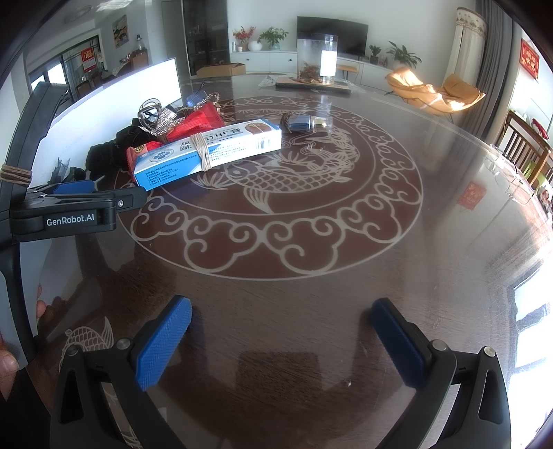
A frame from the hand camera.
| camera range to point (427, 111) | 1240 millimetres. |
| camera-to-point (296, 414) distance | 80 millimetres. |
| distance from camera to point (319, 394) | 86 millimetres. |
| point (405, 195) distance from viewpoint | 172 millimetres. |
| point (226, 105) depth value | 298 millimetres. |
